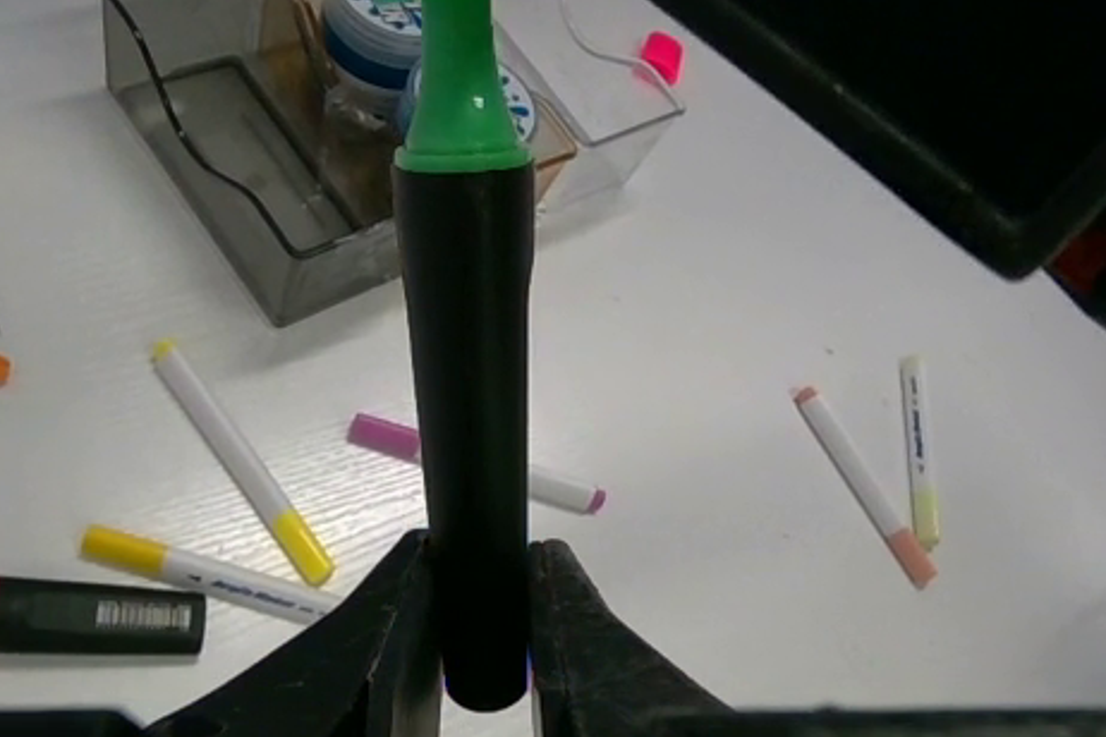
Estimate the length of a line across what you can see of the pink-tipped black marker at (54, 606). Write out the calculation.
True size ≈ 2.4 cm
Edges: (54, 651), (55, 581)
Apparent size = sqrt((55 - 54)^2 + (651 - 581)^2) = 70 px
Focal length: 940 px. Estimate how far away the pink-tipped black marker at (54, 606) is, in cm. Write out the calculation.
Depth = focal length * true size / apparent size = 940 * 2.4 / 70 = 32.2 cm
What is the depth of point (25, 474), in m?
0.36
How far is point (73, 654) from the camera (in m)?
0.34
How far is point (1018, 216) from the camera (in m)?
0.07
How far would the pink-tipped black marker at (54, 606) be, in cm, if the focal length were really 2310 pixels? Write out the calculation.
Depth = focal length * true size / apparent size = 2310 * 2.4 / 70 = 79.2 cm
